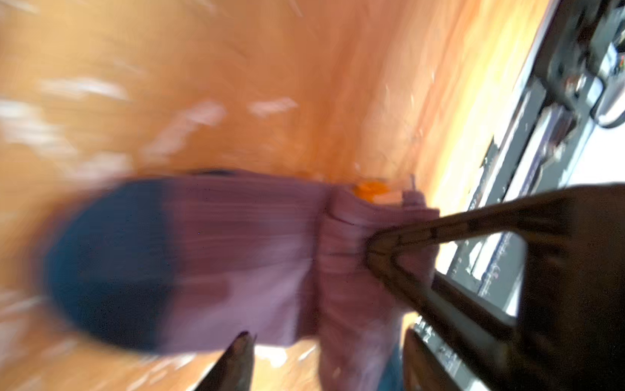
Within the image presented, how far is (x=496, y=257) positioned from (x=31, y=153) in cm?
28.6

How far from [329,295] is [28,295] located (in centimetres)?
11.2

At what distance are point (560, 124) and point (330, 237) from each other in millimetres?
229

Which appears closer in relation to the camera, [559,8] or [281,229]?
[281,229]

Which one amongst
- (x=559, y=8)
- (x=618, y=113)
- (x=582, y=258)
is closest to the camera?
(x=582, y=258)

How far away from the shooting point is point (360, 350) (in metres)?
0.112

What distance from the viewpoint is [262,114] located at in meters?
0.110

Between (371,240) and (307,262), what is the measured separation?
32mm

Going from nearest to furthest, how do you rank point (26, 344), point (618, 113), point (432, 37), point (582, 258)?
point (582, 258)
point (26, 344)
point (432, 37)
point (618, 113)

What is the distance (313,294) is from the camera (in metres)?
0.128

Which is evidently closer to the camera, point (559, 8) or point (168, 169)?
point (168, 169)

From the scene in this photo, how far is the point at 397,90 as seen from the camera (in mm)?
134

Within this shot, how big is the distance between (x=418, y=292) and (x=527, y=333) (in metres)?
0.035

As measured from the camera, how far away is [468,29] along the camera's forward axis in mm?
144

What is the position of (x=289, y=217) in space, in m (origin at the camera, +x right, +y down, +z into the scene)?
(-0.010, 0.009, 0.116)

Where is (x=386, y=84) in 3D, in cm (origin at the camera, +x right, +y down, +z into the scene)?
(3.9, -5.4, 13.1)

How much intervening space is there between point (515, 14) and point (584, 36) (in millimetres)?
82

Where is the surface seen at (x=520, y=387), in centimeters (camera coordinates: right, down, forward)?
(5.9, 5.1, 6.9)

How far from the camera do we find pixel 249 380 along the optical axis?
0.092 meters

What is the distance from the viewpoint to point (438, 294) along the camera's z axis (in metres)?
0.097

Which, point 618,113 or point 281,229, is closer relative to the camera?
point 281,229

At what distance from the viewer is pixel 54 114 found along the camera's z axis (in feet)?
0.281

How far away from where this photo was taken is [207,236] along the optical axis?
0.351ft
